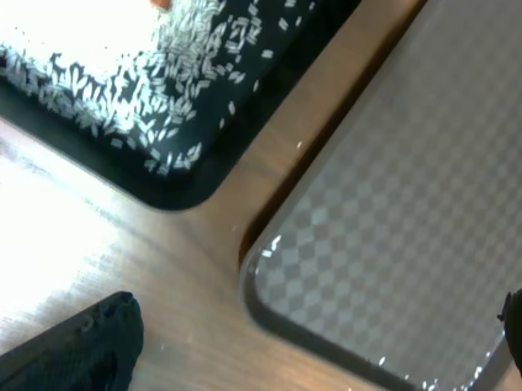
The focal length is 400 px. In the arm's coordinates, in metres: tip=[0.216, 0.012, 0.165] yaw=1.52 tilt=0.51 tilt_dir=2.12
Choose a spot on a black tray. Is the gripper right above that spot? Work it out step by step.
Black tray: at (174, 189)
Where the gripper would land: (215, 191)
Gap right in the picture ≈ -0.019 m
Gap up in the picture ≈ -0.004 m
Picture right, in the arm's axes = (cos(yaw), sin(yaw)) = (cos(1.52), sin(1.52)) = (0.051, 0.999)
Picture up, in the arm's axes = (-sin(yaw), cos(yaw)) = (-0.999, 0.051)
Move = gap right × picture right + gap up × picture up = -0.019 × (0.051, 0.999) + (-0.004) × (-0.999, 0.051) = (0.003, -0.019) m
Goal = tip + move = (0.216, 0.012) + (0.003, -0.019) = (0.219, -0.007) m
Distance to move = √(0.003² + (-0.019)²) = 0.019 m
Lined up (within 0.02 m)? 0.019 < 0.02, so yes
